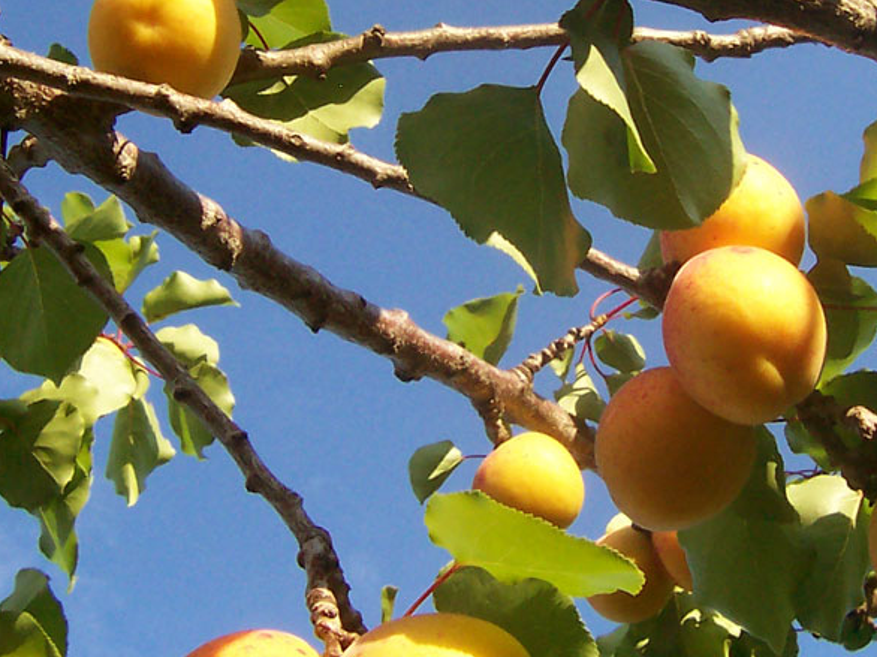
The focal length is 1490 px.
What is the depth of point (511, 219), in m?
0.407
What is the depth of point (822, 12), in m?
0.338
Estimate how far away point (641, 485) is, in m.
0.418
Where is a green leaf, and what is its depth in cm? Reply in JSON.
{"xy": [524, 547], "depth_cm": 31.6}
